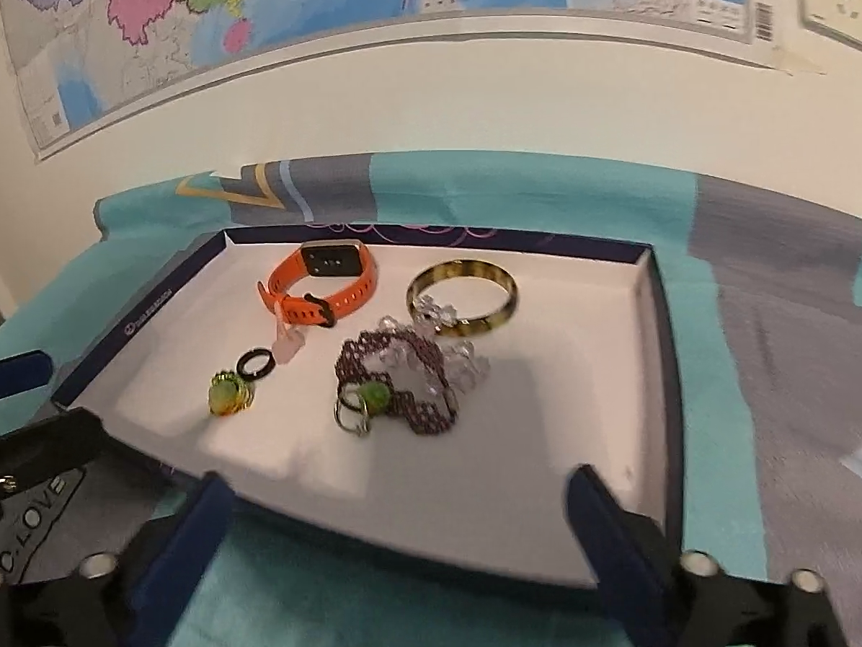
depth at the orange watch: 27.2 cm
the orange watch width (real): 6.6 cm
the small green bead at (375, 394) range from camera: 18.9 cm
